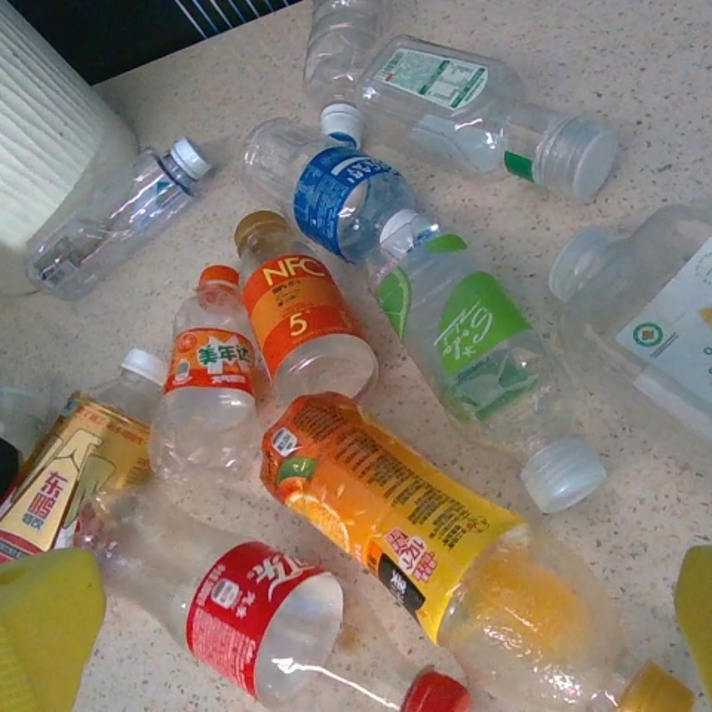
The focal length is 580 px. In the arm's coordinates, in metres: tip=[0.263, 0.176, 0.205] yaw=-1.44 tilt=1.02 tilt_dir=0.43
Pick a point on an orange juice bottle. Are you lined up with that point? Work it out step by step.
Orange juice bottle: pixel (497, 592)
Spot straight below the gripper: (565, 627)
Error right in the image ≈ -0.021 m
Error up in the image ≈ 0.013 m
Image right, in the arm's axes = (cos(yaw), sin(yaw)) = (cos(-1.44), sin(-1.44)) = (0.130, -0.991)
Image up, in the arm's axes = (-sin(yaw), cos(yaw)) = (0.991, 0.130)
Move = error right × image right + error up × image up = -0.021 × (0.130, -0.991) + 0.013 × (0.991, 0.130) = (0.010, 0.023) m
Target = tip + move = (0.263, 0.176) + (0.010, 0.023) = (0.273, 0.199) m
Length of the move = √(0.010² + 0.023²) = 0.025 m
Lined up (within 0.02 m)? 0.025 ≥ 0.02, so no
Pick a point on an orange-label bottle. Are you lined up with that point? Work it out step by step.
Orange-label bottle: pixel (295, 304)
Spot straight below the gripper: (565, 627)
Error right in the image ≈ -0.117 m
Error up in the image ≈ 0.165 m
Image right, in the arm's axes = (cos(yaw), sin(yaw)) = (cos(-1.44), sin(-1.44)) = (0.130, -0.991)
Image up, in the arm's axes = (-sin(yaw), cos(yaw)) = (0.991, 0.130)
Move = error right × image right + error up × image up = -0.117 × (0.130, -0.991) + 0.165 × (0.991, 0.130) = (0.148, 0.137) m
Target = tip + move = (0.263, 0.176) + (0.148, 0.137) = (0.411, 0.313) m
Length of the move = √(0.148² + 0.137²) = 0.202 m
Lined up (within 0.02 m)? 0.202 ≥ 0.02, so no
